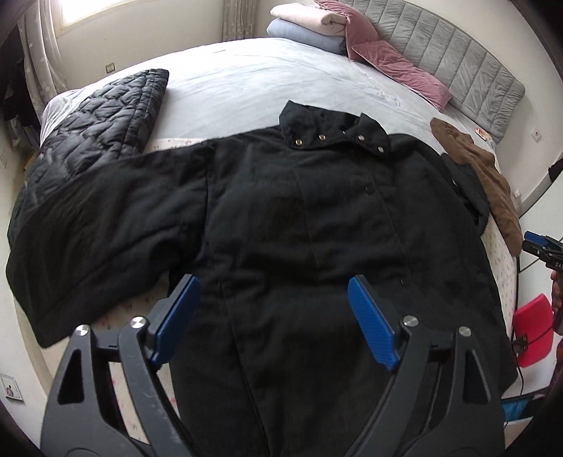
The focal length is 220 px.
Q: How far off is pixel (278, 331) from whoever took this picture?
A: 7.6 in
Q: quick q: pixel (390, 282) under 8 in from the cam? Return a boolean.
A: false
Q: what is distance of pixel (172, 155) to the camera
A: 11.1 in
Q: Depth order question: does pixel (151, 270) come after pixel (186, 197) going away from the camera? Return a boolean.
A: false
